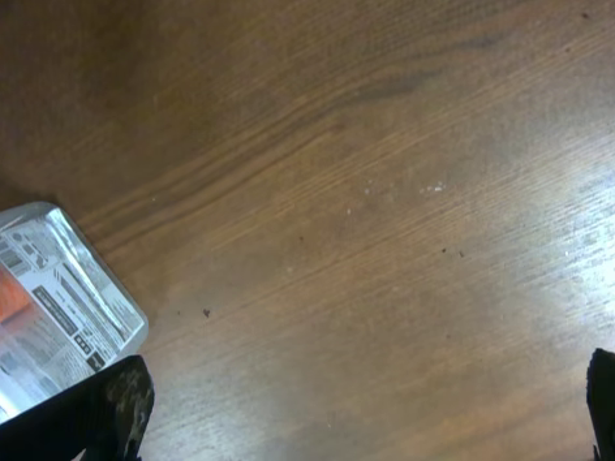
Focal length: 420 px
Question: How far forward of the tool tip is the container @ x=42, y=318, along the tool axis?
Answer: 10 centimetres

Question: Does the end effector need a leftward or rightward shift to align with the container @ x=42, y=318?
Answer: Left

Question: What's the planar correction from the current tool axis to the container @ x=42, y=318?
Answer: Left: 16 centimetres, down: 6 centimetres

